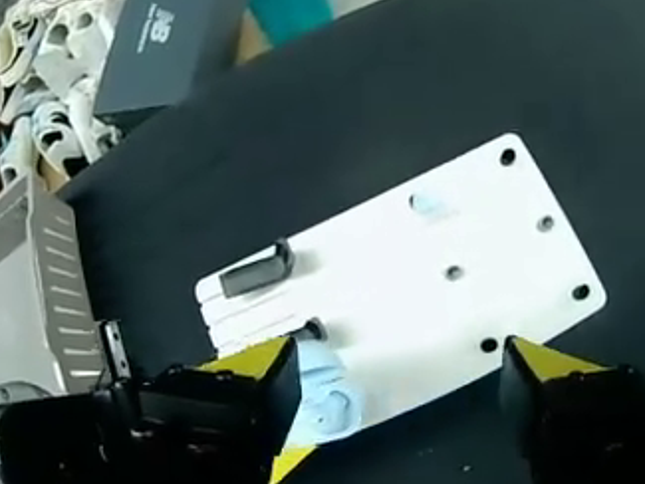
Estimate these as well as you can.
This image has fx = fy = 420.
**Question:** What's the distance to the spot at pixel [467, 310] from the camera position, in inches? Return JSON.
**Answer:** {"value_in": 11.5}

**Question:** Quick one: the spot at pixel [155, 286] or the spot at pixel [437, 203], which is farther out from the camera? Return JSON.
**Answer:** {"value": "spot at pixel [155, 286]"}

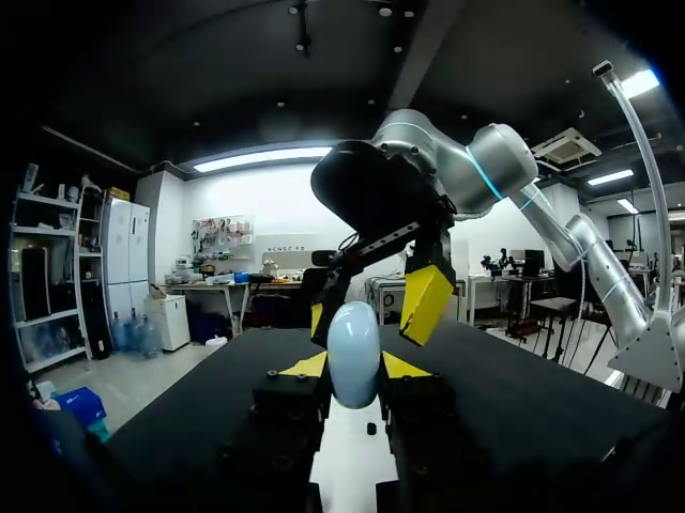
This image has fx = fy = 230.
**Question:** What's the distance to the spot at pixel [246, 327] from the camera position, in inches? Return JSON.
**Answer:** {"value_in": 98.5}

**Question:** Quick one: the spot at pixel [462, 94] or the spot at pixel [489, 242], which is farther out from the camera? Return JSON.
**Answer:** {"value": "spot at pixel [489, 242]"}

